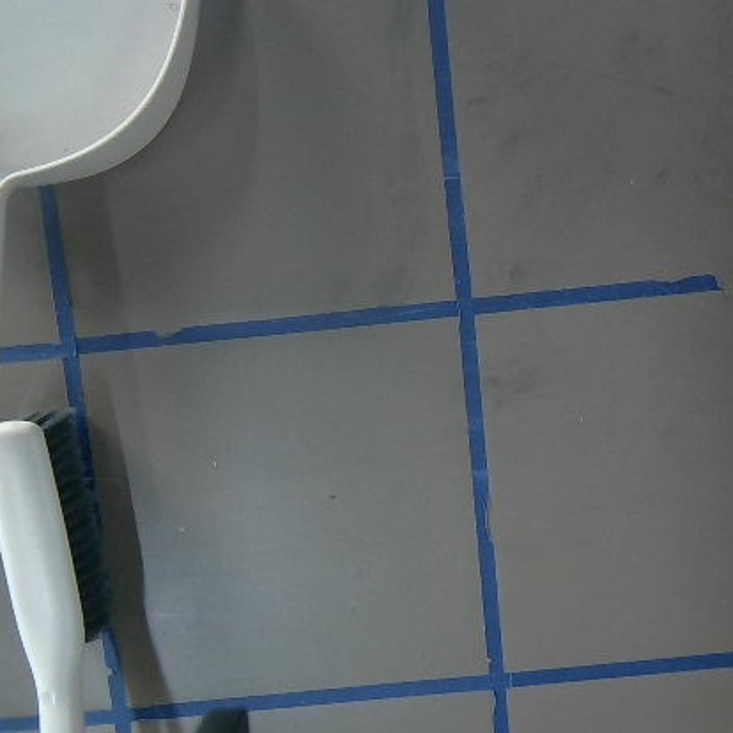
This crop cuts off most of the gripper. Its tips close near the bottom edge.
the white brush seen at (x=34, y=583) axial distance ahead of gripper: 29.8 cm
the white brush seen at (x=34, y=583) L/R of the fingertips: left
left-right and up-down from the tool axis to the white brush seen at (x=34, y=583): 23.9 cm to the left, 5.9 cm down
